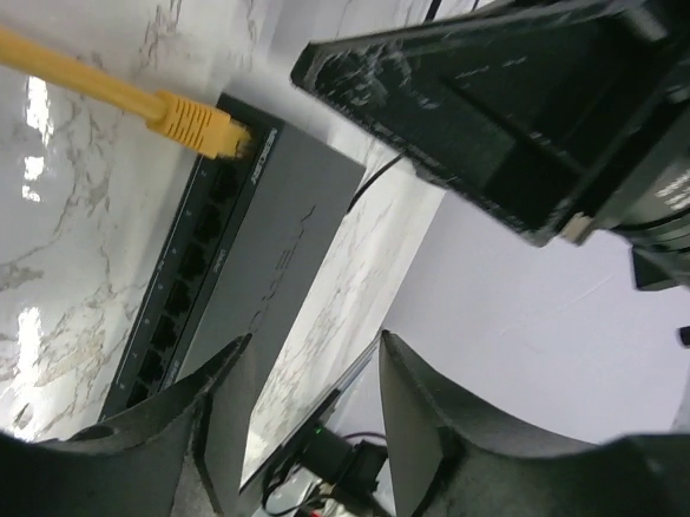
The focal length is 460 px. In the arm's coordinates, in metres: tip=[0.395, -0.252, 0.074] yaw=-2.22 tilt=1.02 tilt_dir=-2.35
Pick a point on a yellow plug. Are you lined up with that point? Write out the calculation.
Yellow plug: pixel (203, 129)
Where the gripper would land if lowered vertically: (209, 285)
Error right in the image ≈ 0.019 m
Error up in the image ≈ 0.051 m
Image right, in the arm's axes = (cos(yaw), sin(yaw)) = (cos(-2.22), sin(-2.22)) = (-0.605, -0.797)
Image up, in the arm's axes = (-sin(yaw), cos(yaw)) = (0.797, -0.605)
Move = error right × image right + error up × image up = 0.019 × (-0.605, -0.797) + 0.051 × (0.797, -0.605) = (0.029, -0.046) m
New position = tip + move = (0.395, -0.252) + (0.029, -0.046) = (0.424, -0.298) m
Distance to move = √(0.029² + (-0.046)²) = 0.054 m
Lined up (within 0.02 m)? 0.054 ≥ 0.02, so no
